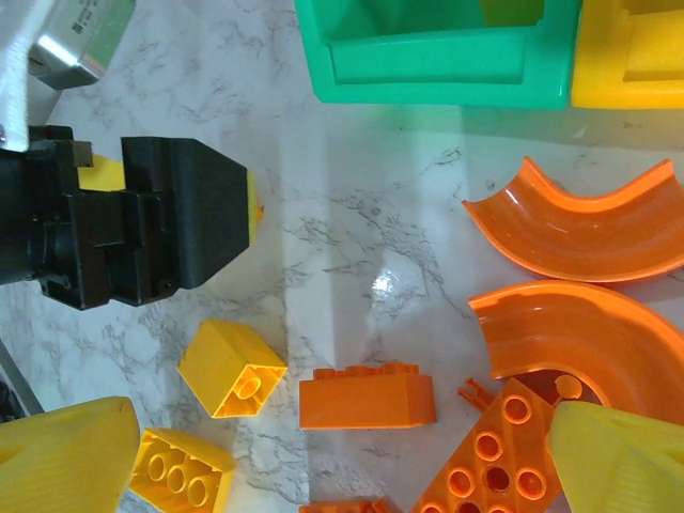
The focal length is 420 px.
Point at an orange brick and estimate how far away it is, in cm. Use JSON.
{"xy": [367, 398], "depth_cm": 15.9}
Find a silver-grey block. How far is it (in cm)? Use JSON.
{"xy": [80, 37], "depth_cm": 15.7}
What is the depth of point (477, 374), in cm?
17.2
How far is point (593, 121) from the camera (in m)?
0.17
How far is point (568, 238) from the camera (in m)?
0.16
